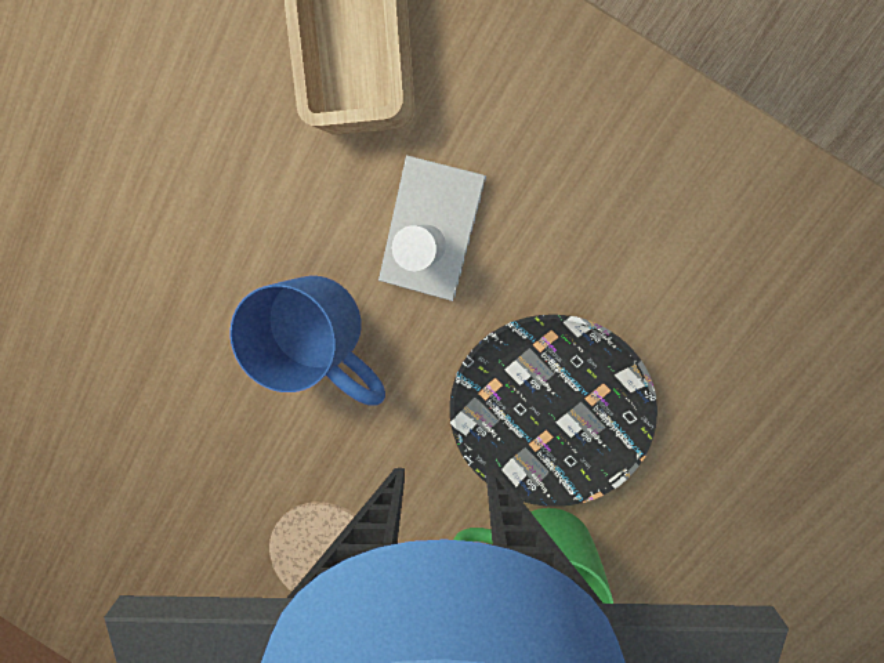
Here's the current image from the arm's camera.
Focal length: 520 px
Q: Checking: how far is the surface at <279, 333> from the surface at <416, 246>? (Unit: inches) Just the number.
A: 5.5
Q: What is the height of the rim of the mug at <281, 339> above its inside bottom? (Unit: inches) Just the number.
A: 2.1
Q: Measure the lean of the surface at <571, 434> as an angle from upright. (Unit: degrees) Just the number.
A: 90
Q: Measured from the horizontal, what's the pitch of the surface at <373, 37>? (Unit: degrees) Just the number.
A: 0
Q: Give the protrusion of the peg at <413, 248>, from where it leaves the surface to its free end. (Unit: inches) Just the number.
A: 1.7
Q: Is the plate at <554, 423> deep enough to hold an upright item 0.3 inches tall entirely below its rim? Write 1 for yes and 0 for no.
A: 1
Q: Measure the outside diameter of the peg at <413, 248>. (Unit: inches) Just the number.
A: 1.1
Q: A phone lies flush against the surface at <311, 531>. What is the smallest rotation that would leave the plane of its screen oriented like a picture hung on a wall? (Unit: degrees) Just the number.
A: 90
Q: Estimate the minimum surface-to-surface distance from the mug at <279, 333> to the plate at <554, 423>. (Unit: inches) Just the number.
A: 1.8
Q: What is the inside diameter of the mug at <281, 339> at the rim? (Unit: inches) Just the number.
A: 2.7
